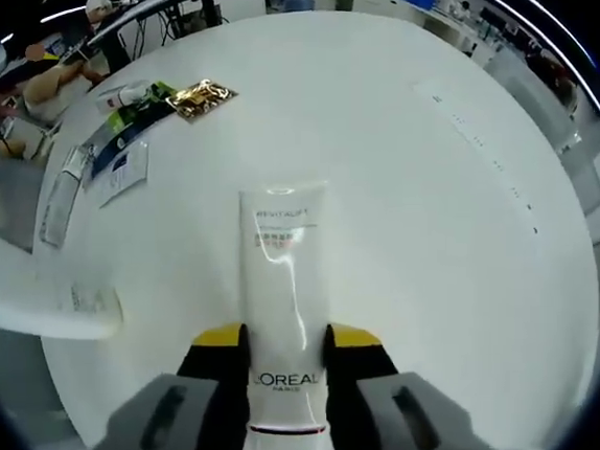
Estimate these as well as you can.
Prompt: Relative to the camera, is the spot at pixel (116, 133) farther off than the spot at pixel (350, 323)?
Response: Yes.

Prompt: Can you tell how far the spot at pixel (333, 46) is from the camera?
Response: I'd estimate 26.7 centimetres.

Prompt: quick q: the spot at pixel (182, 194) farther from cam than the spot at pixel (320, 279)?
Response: Yes.

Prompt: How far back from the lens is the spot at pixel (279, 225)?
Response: Somewhere near 13.8 centimetres.

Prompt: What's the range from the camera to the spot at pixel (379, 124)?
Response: It's about 19.1 centimetres away.

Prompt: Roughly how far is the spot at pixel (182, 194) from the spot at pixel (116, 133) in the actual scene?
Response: Looks like 15.5 centimetres.

